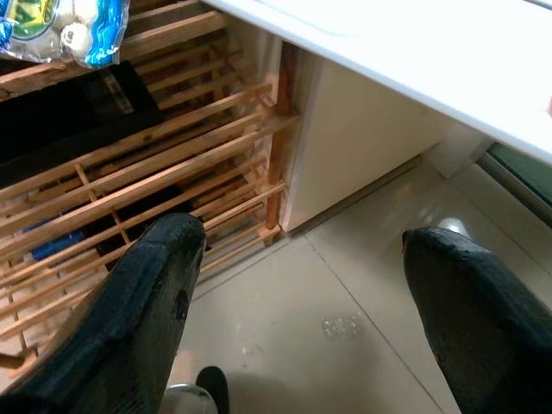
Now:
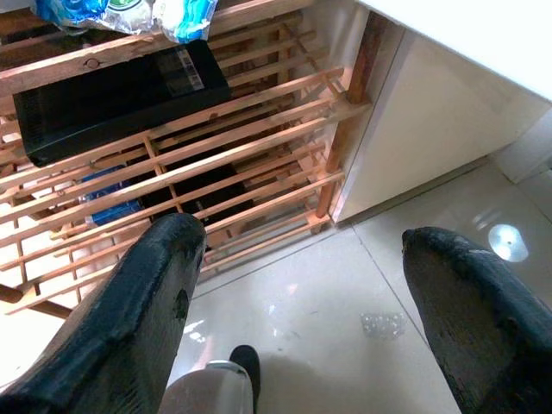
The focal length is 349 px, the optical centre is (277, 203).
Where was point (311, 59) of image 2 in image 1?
[240, 78]
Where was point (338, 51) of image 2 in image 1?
[262, 68]
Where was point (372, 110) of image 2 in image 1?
[301, 121]
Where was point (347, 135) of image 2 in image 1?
[283, 147]
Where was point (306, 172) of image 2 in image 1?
[251, 186]
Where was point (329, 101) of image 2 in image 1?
[260, 115]
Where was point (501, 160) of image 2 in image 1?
[432, 158]
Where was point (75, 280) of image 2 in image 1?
[17, 321]
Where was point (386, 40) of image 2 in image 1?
[303, 55]
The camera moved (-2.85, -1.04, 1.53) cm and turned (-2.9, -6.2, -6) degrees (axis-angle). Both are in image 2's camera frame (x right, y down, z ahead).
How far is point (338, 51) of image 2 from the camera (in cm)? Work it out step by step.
Same point in image 1: (262, 68)
Lens distortion: small
Corrected for the turn = (262, 68) rotated by (2.9, 6.2, 6) degrees = (315, 48)
Shift in x = 315 − 338 = -23 px
Pixels from centre = 315 − 277 = 38 px
Depth = (focal length × move right − pixels from centre × move ahead) / shift = (349 × (-2.85) − 38 × 1.53) / (-23) = (-994.65 − 58.14) / (-23) = -1052.79 / (-23) = 45.8 cm
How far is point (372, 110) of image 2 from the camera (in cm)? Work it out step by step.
Same point in image 1: (301, 121)
Lens distortion: small
Corrected for the turn = (301, 121) rotated by (2.9, 6.2, 6) degrees = (350, 106)
Shift in x = 350 − 372 = -22 px
Pixels from centre = 350 − 277 = 73 px
Depth = (focal length × move right − pixels from centre × move ahead) / shift = (349 × (-2.85) − 73 × 1.53) / (-22) = (-994.65 − 111.69) / (-22) = -1106.34 / (-22) = 50.3 cm
